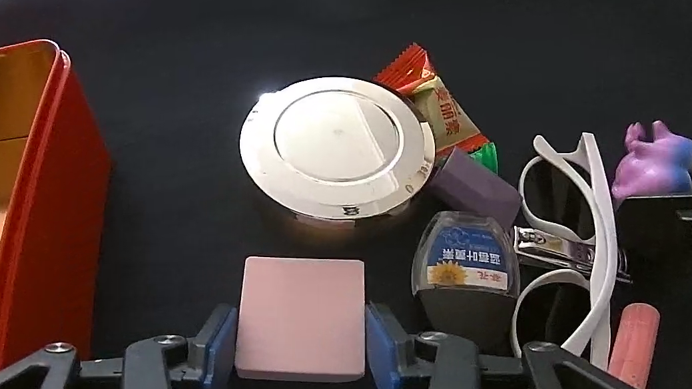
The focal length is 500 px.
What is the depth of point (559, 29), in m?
0.27
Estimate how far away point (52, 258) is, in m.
0.14
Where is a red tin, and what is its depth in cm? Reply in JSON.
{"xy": [53, 219], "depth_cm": 14.6}
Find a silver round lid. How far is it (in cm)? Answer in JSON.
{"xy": [340, 159], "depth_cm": 18.2}
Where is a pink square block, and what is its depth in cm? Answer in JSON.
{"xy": [301, 319], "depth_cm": 15.5}
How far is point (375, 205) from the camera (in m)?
0.17
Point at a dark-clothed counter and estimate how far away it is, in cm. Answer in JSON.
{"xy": [439, 6], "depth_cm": 27.5}
